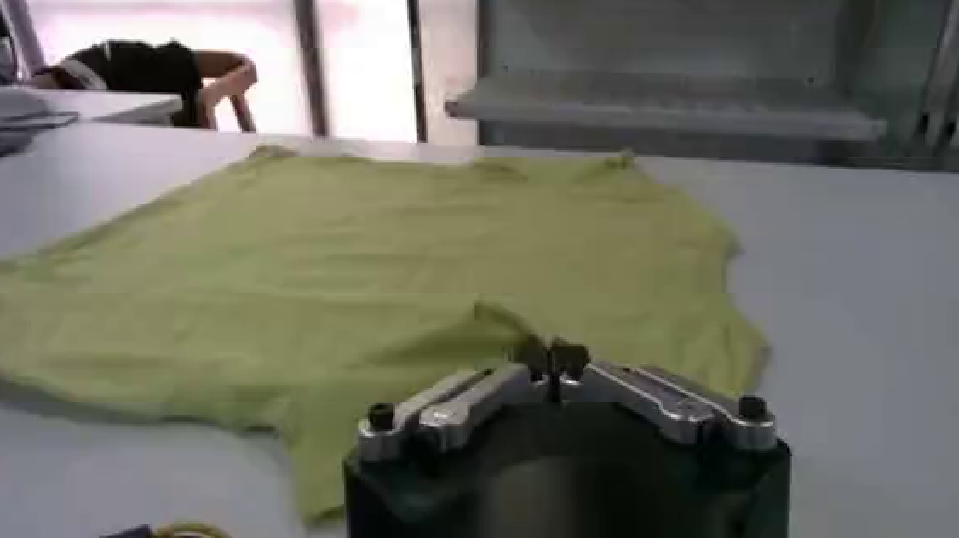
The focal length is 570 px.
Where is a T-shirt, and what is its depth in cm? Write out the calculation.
Location: (360, 259)
Edge pixels: (66, 399), (708, 211)
Size in the image = sqrt((708 - 66)**2 + (399 - 211)**2) = 669 px
Real size ~ 45.3 cm
Distance from the camera = focal length * real size / size in the image = 570 * 45.3 / 669 = 38.6 cm
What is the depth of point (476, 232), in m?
0.461
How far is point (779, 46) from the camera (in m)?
1.412
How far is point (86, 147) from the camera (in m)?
0.707
